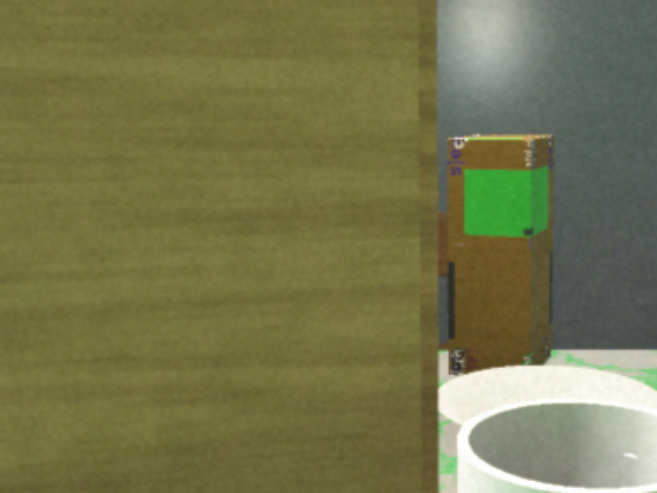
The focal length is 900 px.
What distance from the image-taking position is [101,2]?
11.54 inches

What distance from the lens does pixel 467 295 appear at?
69.0 cm

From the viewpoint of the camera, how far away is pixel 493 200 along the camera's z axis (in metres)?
0.669

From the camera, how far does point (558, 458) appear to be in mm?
315

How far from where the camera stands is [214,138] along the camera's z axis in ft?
0.991

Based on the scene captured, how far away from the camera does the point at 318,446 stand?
0.321m

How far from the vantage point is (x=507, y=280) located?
0.673 m

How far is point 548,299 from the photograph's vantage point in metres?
0.724

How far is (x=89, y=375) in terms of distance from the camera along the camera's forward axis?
31.1 cm
